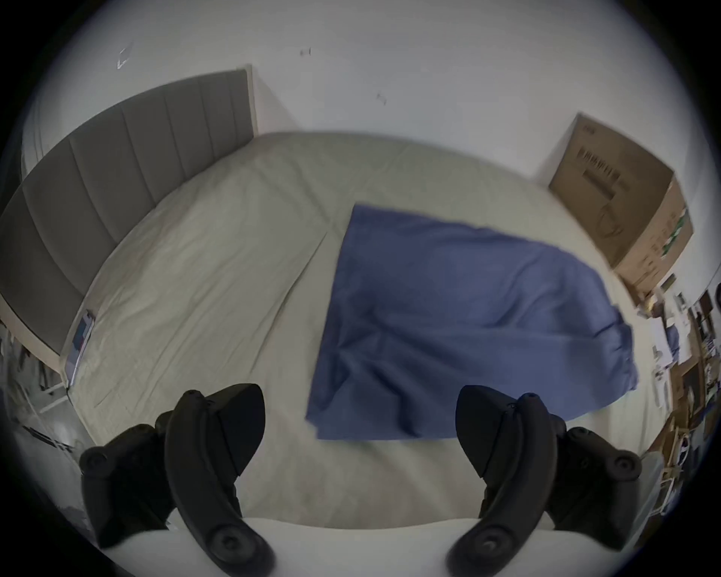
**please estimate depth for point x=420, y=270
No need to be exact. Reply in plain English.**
Looking through the camera, point x=420, y=270 is about 28 centimetres away.

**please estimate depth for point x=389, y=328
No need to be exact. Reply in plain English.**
Looking through the camera, point x=389, y=328 is about 23 centimetres away.

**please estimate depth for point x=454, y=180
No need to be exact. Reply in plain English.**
Looking through the camera, point x=454, y=180 is about 49 centimetres away.

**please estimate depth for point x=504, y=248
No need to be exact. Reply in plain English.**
Looking through the camera, point x=504, y=248 is about 33 centimetres away.

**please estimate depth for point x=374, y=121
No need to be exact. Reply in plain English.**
Looking through the camera, point x=374, y=121 is about 73 centimetres away.

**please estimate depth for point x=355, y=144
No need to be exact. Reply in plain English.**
Looking through the camera, point x=355, y=144 is about 60 centimetres away.

